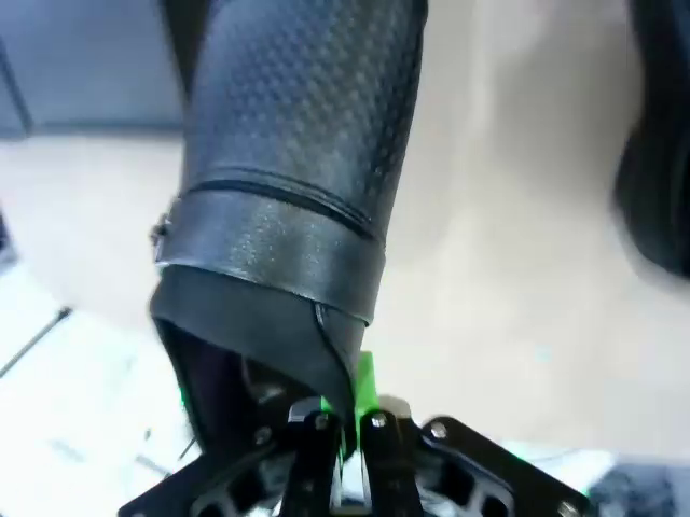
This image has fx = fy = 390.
I want to know how far the point at 458,68 is from the camera.
Answer: 21.6 centimeters.
For this image, is the camera closer to the point at 99,197 or not, when compared with the point at 403,175? Return a boolean.
Answer: False
Identify the one closer to the camera: the point at 466,120 or the point at 664,386.
Answer: The point at 466,120.
I'd like the distance from the camera to the point at 587,58.
Answer: The depth is 18.4 centimeters.
How much is the distance from the point at 458,68 to the point at 99,197?
Answer: Straight line: 38.9 centimeters.
how far away is the point at 43,53 from the camera in this shot
Answer: Its depth is about 20.0 centimeters.
Distance from the point at 466,120 to the point at 403,175?
Answer: 6.0 centimeters
